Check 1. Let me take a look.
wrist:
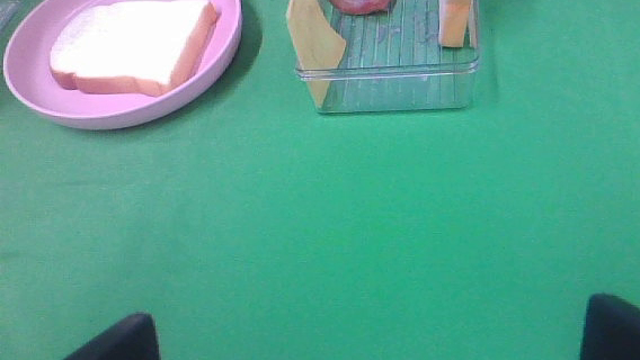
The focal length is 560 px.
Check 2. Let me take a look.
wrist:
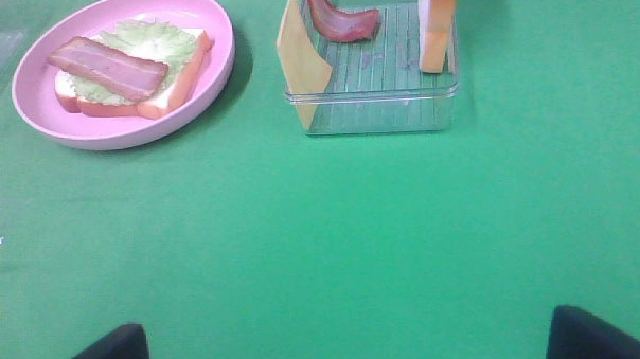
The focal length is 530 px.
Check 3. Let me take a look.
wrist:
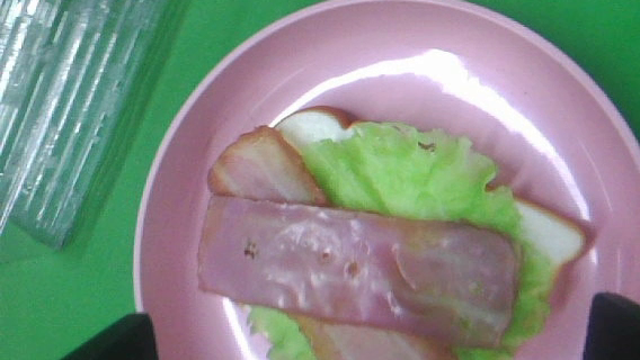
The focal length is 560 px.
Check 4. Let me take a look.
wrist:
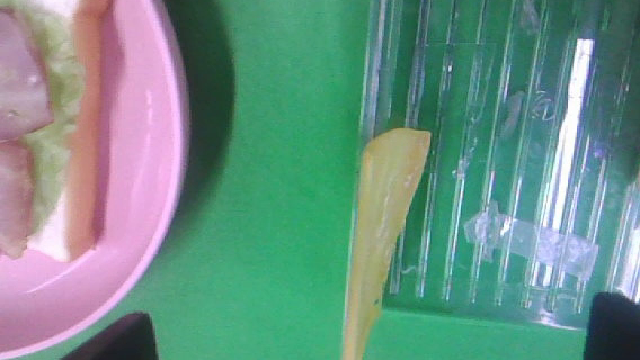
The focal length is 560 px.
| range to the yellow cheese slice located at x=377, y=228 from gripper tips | 6.7 cm |
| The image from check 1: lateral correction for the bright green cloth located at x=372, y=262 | right |
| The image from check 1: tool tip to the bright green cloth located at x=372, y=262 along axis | 22.8 cm |
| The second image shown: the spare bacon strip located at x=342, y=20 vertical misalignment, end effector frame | up 6.5 cm |
